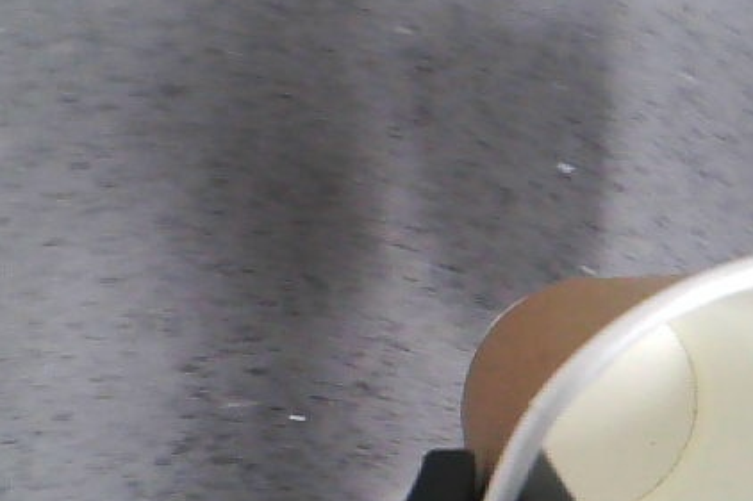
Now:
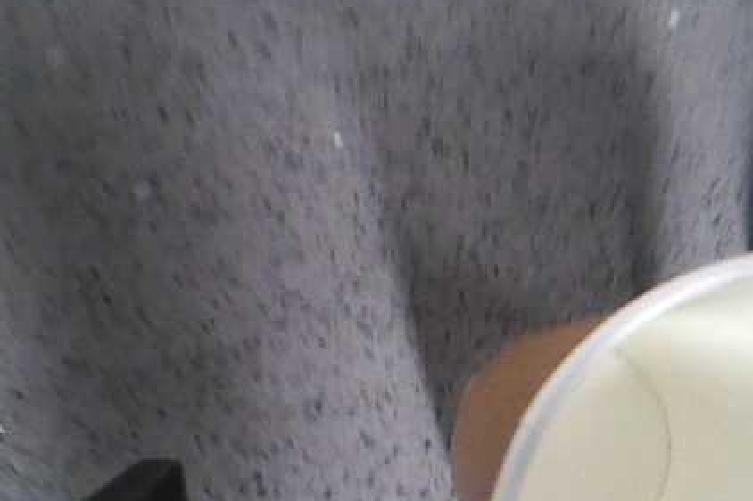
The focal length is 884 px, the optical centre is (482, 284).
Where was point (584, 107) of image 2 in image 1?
out of view
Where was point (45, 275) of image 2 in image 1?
[363, 318]
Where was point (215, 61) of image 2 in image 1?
[516, 193]
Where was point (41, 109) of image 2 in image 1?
[390, 199]
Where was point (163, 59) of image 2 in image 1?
[481, 183]
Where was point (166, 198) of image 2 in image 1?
[460, 283]
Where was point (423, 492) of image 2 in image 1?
out of view
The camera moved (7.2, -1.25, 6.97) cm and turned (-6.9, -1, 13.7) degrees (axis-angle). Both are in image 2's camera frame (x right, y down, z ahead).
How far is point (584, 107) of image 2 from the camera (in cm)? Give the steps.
Same point in image 1: out of view, so can't triangulate
Estimated depth: about 23.7 cm
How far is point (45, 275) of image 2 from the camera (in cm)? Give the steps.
Same point in image 1: (363, 318)
Lens distortion: small
Corrected for the turn = (363, 318) rotated by (6.9, 1, -13.7) degrees = (377, 238)
Shift in x = 377 - 45 = 332 px
Pixels from centre = 377 - 482 = -105 px
Depth = (focal length * move right - pixels from centre * move ahead) / shift = (884 * 7.2 - (-105) * 6.97) / 332 = (6364.8 - (-731.85)) / 332 = 7096.65 / 332 = 21.4 cm
